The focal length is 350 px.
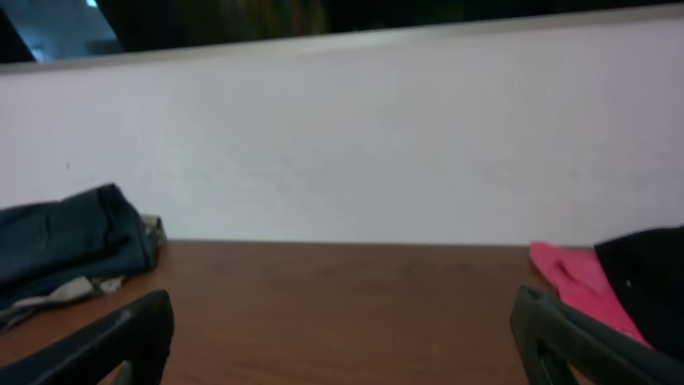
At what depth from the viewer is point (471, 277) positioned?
0.532 meters

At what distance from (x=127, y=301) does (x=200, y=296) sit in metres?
0.113

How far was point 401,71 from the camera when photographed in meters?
0.548

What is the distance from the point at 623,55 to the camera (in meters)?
0.495

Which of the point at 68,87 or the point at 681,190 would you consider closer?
the point at 681,190

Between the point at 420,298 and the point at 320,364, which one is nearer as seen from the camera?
the point at 320,364

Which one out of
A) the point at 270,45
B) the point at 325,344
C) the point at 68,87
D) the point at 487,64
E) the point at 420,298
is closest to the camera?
the point at 325,344

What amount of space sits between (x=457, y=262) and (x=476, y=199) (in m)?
0.112

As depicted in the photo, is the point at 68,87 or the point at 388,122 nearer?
the point at 388,122

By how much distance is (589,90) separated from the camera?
0.514 metres

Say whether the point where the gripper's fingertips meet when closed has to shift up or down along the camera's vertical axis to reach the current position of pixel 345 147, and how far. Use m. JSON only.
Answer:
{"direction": "up", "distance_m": 0.111}

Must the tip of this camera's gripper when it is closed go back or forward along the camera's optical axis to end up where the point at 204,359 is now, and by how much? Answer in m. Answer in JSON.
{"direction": "forward", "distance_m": 0.311}

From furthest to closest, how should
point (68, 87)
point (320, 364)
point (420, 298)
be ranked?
point (68, 87), point (420, 298), point (320, 364)

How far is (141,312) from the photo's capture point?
0.269 ft

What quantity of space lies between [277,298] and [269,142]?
0.270 m

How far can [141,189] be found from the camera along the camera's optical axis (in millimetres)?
699

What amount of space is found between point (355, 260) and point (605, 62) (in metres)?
0.485

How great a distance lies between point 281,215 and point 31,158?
551 mm

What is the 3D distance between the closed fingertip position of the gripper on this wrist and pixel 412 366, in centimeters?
33.4

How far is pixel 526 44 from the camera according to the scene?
0.510 meters

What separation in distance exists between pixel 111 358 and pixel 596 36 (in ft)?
2.123

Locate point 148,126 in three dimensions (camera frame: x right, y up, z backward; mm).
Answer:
(-360, 121, -651)

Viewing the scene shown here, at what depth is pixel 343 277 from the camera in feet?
1.818

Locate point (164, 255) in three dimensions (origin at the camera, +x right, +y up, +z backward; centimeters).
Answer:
(-33.9, -12.4, -66.9)

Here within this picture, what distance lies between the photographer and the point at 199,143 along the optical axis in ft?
2.112

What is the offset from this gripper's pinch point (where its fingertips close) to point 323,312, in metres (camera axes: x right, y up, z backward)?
(-0.021, -0.131, -0.379)

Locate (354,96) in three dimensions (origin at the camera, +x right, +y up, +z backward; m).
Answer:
(0.025, 0.155, -0.571)
